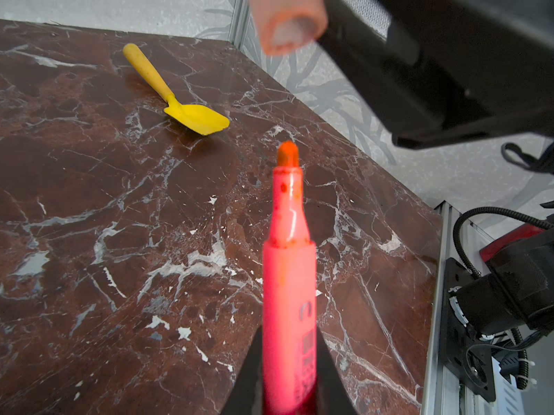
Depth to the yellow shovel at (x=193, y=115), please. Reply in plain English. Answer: Measured from the camera, the yellow shovel at (x=193, y=115) is 14.7 inches away.
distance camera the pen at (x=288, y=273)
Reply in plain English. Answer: From where the picture was taken, the pen at (x=288, y=273) is about 2.3 inches away.
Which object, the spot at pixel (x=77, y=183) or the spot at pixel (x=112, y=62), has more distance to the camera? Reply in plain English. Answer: Of the spot at pixel (x=77, y=183) and the spot at pixel (x=112, y=62), the one farther from the camera is the spot at pixel (x=112, y=62).
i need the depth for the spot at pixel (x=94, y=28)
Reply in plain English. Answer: The depth at the spot at pixel (x=94, y=28) is 16.9 inches.
